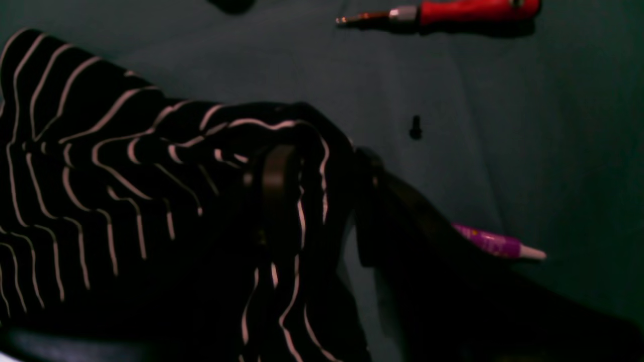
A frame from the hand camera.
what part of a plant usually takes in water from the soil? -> the roots
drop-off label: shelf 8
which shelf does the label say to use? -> shelf 8
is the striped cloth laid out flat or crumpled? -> crumpled, with folds
closer one? the purple tube at (x=495, y=245) / the point at (x=304, y=49) -> the purple tube at (x=495, y=245)
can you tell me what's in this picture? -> a dim view of a dark surface with a black and white striped cloth, a red-handled screwdriver, a purple tube-like item and a small dark object, with dark gripper fingers in front.
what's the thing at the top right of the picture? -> a screwdriver
